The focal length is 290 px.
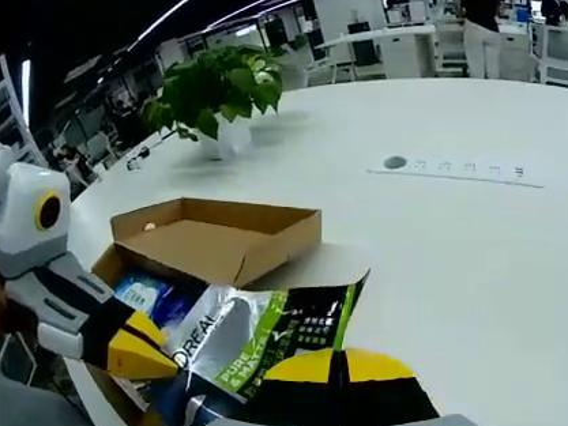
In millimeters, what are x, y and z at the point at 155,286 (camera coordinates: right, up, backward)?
(-171, -93, -343)

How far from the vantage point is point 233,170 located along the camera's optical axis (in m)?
0.67

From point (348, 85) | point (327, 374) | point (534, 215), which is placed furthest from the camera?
point (348, 85)

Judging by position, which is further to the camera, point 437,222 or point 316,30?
point 316,30

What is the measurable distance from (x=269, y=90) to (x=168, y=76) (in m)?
0.25

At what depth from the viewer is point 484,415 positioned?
0.14 meters

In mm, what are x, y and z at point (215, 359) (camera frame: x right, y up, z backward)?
(-45, -89, -157)

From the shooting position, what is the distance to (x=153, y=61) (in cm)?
541.8

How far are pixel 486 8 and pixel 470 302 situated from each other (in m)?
2.58

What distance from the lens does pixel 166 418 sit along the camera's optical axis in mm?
138

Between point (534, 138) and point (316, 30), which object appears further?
point (316, 30)

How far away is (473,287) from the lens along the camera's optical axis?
23.4 centimetres

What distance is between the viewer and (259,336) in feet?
0.54

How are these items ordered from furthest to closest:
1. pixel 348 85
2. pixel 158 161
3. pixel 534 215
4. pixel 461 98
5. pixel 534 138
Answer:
1. pixel 158 161
2. pixel 348 85
3. pixel 461 98
4. pixel 534 138
5. pixel 534 215

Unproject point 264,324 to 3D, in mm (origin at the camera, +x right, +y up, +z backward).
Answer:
(-14, -69, -169)

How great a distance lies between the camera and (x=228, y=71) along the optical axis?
1.983 feet

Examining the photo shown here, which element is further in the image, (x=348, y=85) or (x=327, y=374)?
(x=348, y=85)

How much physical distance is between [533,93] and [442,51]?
232.5 cm

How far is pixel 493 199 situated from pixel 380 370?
0.34 meters

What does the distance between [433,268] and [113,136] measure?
20.826 feet

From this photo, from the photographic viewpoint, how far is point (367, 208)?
39.1 cm

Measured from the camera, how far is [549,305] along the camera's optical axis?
175mm

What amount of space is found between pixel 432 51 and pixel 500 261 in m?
3.36
